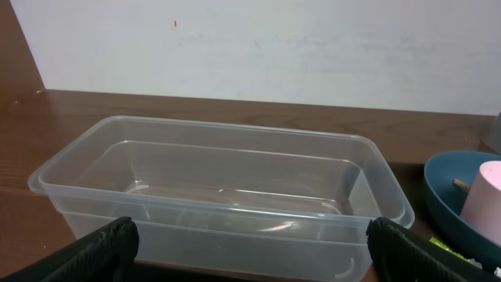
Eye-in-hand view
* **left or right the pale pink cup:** Right.
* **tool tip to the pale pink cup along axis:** 13 centimetres.
